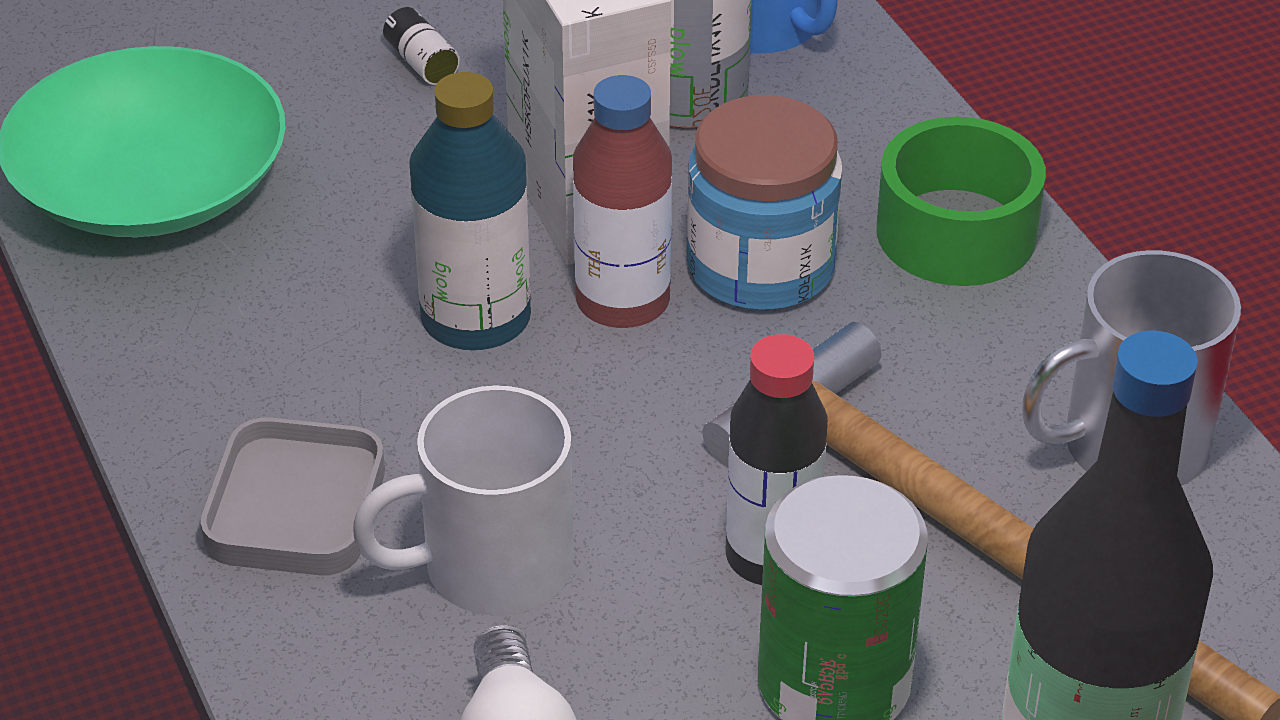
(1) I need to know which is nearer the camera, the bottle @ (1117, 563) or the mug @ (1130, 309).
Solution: the bottle
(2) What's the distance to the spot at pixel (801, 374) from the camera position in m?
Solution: 1.25 metres
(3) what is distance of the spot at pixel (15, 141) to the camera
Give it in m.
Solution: 1.55 metres
